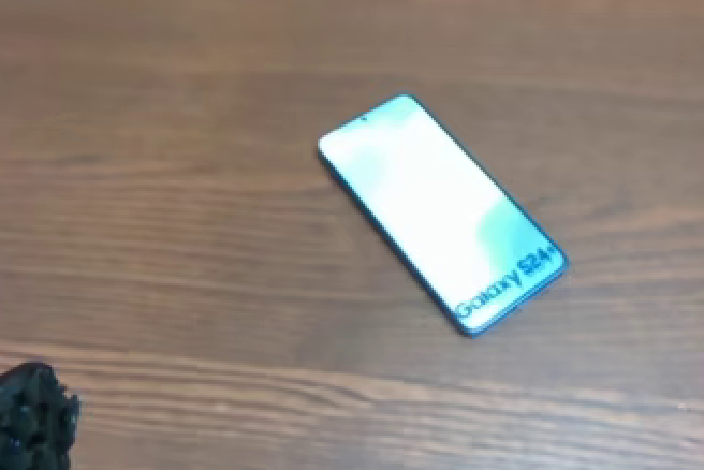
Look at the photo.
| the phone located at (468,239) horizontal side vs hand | Right. |
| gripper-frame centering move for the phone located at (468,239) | Right 3.6 cm and down 14.7 cm. |
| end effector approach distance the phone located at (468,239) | 26.7 cm. |
